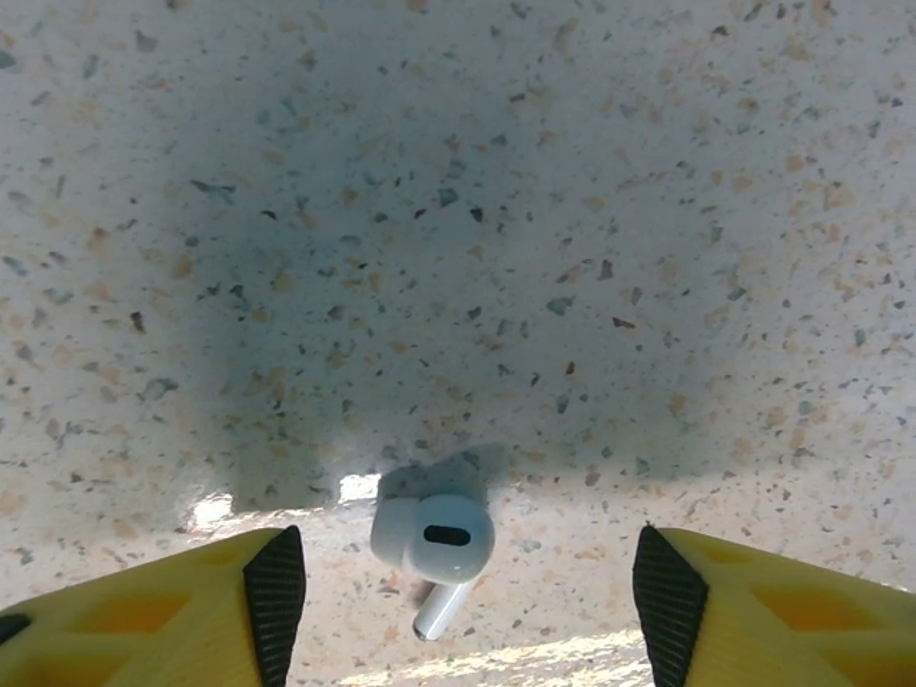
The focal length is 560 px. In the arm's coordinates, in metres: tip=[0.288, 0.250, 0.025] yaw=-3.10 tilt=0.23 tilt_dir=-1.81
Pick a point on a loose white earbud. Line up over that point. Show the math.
Loose white earbud: at (432, 541)
Where the gripper would land: (468, 556)
Gap right in the image ~ -0.006 m
Gap up in the image ~ 0.002 m
Image right, in the arm's axes = (cos(yaw), sin(yaw)) = (cos(-3.10), sin(-3.10)) = (-0.999, -0.042)
Image up, in the arm's axes = (-sin(yaw), cos(yaw)) = (0.042, -0.999)
Move = gap right * image right + gap up * image up = -0.006 * (-0.999, -0.042) + 0.002 * (0.042, -0.999) = (0.006, -0.002) m
Goal = tip + move = (0.288, 0.250) + (0.006, -0.002) = (0.294, 0.248) m
Distance to move = sqrt(0.006**2 + (-0.002)**2) = 0.006 m
Lined up to begin with (within 0.02 m)? 0.006 < 0.02, so yes
